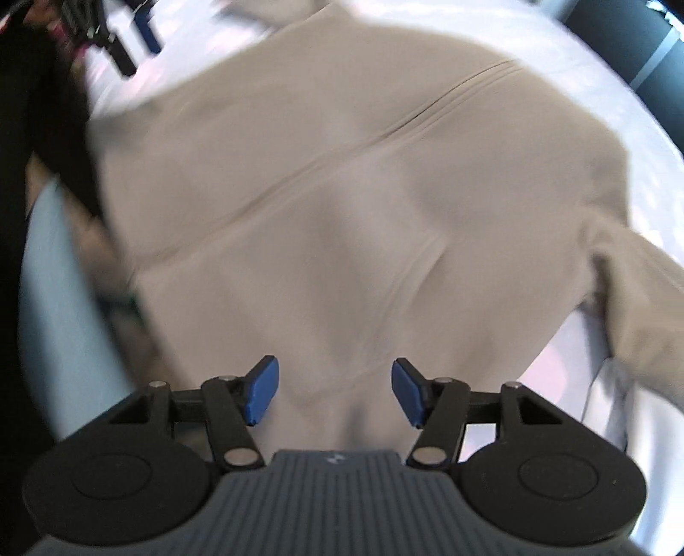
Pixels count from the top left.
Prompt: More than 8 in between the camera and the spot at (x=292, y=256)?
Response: yes

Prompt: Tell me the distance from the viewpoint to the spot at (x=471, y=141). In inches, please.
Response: 13.1

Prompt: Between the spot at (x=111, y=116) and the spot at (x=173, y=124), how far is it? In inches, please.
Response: 5.8

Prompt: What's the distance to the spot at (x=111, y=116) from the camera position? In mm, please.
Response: 360

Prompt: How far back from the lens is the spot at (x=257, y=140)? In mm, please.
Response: 350

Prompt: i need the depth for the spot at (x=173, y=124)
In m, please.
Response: 0.354

